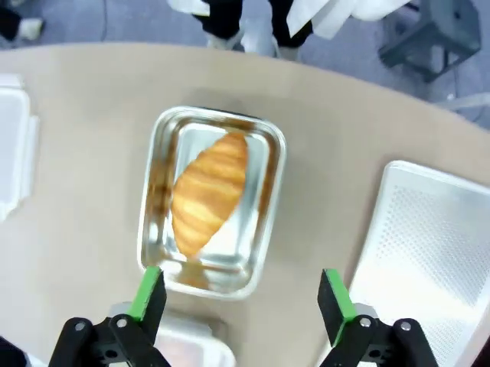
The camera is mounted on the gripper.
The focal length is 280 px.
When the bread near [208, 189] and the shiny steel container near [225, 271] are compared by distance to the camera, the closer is the bread.
